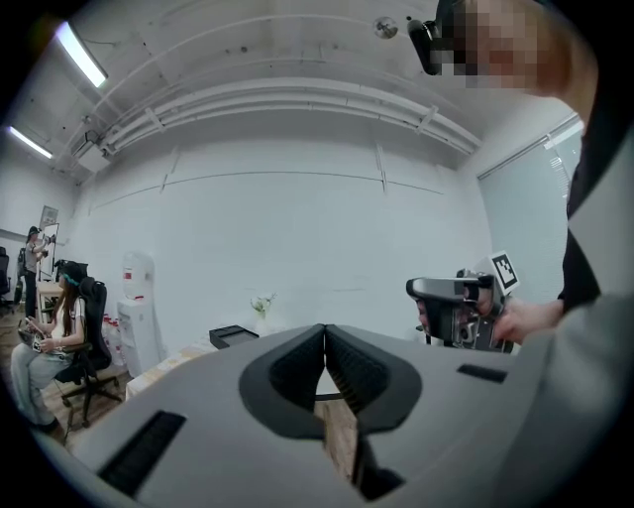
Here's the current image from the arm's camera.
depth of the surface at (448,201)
1.52 m

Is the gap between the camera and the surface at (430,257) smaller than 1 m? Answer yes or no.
No

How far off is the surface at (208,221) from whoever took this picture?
1.20 m

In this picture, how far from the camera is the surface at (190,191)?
1.21 m

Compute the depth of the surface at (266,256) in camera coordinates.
1.22 m

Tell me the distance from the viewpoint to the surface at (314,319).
1.19 m

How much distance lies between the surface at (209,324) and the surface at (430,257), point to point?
2.27 m

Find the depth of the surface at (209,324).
1.09 m

